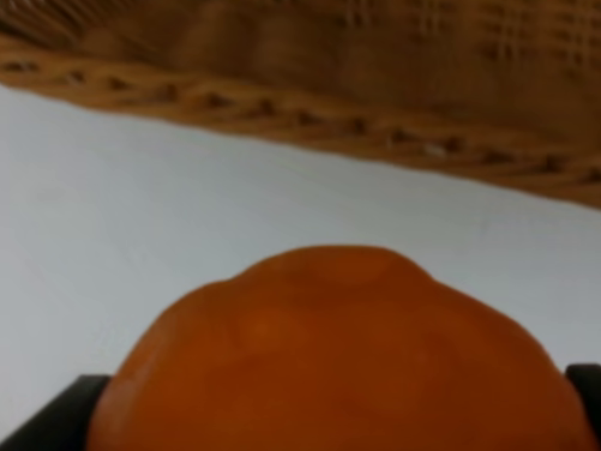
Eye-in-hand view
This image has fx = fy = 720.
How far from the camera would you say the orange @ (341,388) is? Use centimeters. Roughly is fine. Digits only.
8
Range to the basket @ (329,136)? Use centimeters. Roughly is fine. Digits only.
17
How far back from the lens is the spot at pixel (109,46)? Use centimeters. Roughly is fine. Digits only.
18
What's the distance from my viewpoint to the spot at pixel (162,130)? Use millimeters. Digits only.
242
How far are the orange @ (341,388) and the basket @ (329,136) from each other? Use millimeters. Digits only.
98
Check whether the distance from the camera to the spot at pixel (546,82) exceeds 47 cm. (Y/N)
N
